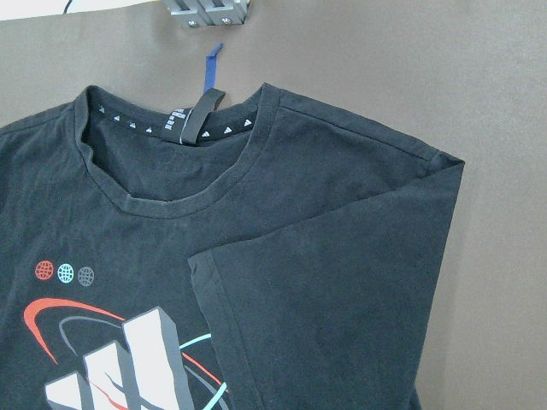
I want to know how far the spot at pixel 473,263 is from the camera. [metres] Roughly is fine. -> 0.27
Which is closer to where the photo was taken from, the spot at pixel 231,136 or the spot at pixel 308,342? -> spot at pixel 308,342
The spot at pixel 460,32 and the spot at pixel 202,124: which of them is farther from the lens? -> spot at pixel 202,124
How far does the spot at pixel 173,246 lie from the point of view of this shot? [metres] Roughly is fine. -> 0.34
From the camera, how far is the spot at pixel 246,101? [metres] Roughly is fine. -> 0.34
How far is it from the spot at pixel 308,342 over to the spot at pixel 246,101? [metres] Roughly is fine. -> 0.20
Kindly provide the distance between the spot at pixel 202,124 and the spot at pixel 173,246. [metres] Roughly is fine. -> 0.11
